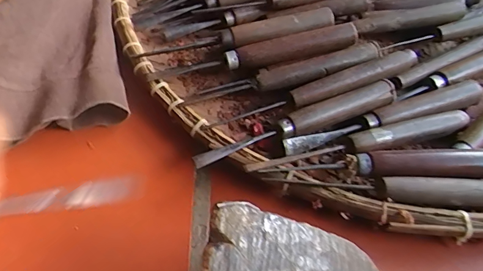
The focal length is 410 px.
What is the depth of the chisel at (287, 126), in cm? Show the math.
Edges: (193, 161), (396, 88)
Actual size ≈ 16.0 cm
Size in pixels = sqrt((396 - 193)^2 + (161 - 88)^2) = 216 px
Depth = focal length * actual size / size in pixels = 410 * 16.0 / 216 = 30.4 cm
